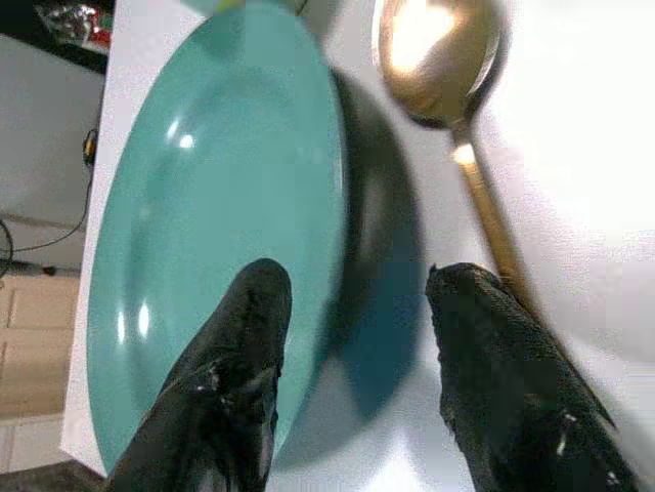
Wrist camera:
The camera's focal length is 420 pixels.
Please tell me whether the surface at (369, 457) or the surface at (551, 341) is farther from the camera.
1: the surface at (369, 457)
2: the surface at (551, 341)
1
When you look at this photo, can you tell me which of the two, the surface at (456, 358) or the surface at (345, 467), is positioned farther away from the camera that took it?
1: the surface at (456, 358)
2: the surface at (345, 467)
2
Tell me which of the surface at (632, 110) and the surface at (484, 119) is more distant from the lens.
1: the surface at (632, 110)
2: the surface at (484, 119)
2
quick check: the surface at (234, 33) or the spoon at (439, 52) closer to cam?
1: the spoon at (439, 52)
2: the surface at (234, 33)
1
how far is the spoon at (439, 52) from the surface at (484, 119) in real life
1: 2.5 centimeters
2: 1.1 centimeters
1
